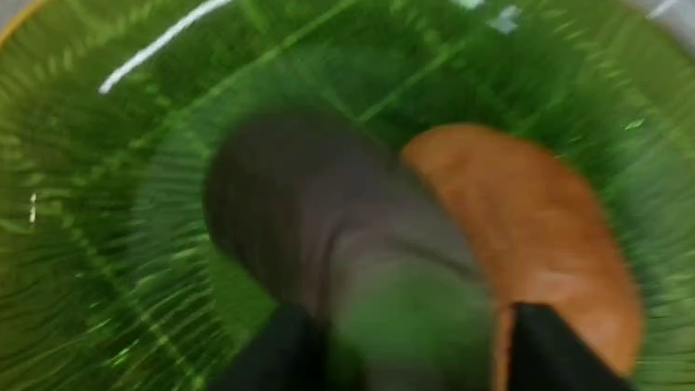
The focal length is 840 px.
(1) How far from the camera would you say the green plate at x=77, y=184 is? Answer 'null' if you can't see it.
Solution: Approximately 27cm
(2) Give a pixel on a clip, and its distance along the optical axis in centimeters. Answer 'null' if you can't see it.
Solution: null
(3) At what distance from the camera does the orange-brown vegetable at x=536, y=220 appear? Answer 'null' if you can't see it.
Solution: Approximately 23cm
